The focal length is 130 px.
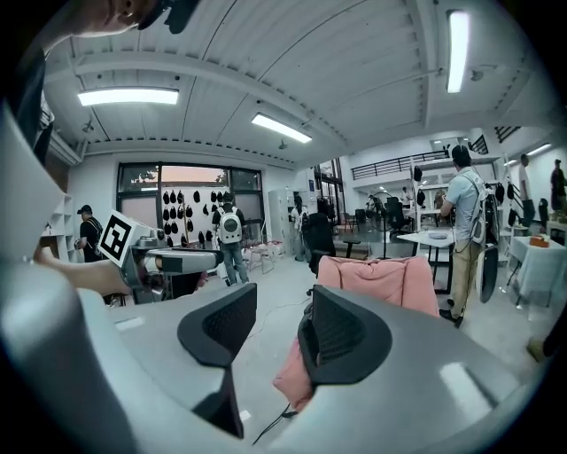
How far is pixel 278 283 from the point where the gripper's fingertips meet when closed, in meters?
2.349

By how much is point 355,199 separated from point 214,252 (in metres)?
5.939

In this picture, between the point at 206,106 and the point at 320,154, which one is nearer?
the point at 206,106

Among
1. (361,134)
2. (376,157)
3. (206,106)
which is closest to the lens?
(206,106)

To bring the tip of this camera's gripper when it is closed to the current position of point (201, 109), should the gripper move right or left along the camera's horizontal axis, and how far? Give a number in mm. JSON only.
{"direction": "left", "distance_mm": 1221}

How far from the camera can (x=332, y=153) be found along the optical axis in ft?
11.092

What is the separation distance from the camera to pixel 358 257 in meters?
2.738

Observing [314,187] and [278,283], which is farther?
[314,187]

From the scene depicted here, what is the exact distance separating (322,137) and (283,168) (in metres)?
1.633

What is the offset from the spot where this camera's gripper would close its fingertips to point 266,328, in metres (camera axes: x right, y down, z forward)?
(-0.151, 1.118, 1.100)

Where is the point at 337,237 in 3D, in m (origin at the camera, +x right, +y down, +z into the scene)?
(1.924, 0.560, 4.251)

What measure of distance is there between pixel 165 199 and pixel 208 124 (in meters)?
1.800

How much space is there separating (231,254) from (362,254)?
2.862 m

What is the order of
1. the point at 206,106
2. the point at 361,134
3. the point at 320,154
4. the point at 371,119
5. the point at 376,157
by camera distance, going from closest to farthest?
the point at 206,106, the point at 371,119, the point at 361,134, the point at 320,154, the point at 376,157

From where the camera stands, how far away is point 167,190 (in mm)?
2380

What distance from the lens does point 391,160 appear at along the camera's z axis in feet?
13.834

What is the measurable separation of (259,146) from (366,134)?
8.700 ft

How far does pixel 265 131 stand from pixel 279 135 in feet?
1.125

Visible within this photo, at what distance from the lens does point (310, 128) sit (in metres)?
2.415

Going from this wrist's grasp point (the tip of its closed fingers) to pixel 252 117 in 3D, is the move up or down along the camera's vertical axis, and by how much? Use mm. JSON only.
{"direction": "up", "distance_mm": 1862}

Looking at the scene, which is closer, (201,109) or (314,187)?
(201,109)

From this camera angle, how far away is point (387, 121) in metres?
1.949

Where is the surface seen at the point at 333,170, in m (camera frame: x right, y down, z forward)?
(2.181, -2.062, 5.104)

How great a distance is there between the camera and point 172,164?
7.980ft

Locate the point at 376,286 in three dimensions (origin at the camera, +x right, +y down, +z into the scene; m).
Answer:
(0.514, 0.358, 0.585)

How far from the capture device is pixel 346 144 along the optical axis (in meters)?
2.969

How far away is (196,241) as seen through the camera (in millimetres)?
2748
